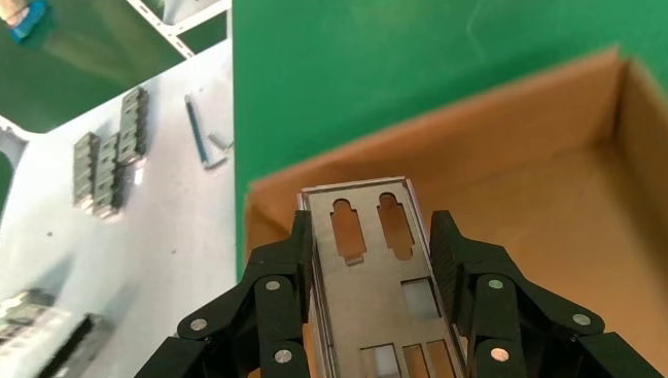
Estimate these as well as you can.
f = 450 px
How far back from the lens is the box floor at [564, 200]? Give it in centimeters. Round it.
It's roughly 21cm from the lens.
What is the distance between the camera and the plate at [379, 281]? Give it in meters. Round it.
That's 0.16m.
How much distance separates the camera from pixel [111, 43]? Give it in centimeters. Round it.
It's about 212cm away.
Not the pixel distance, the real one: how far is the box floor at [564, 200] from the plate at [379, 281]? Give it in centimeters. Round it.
That's roughly 11cm.
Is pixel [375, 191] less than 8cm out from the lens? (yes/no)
no
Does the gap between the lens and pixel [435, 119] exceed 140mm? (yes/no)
yes
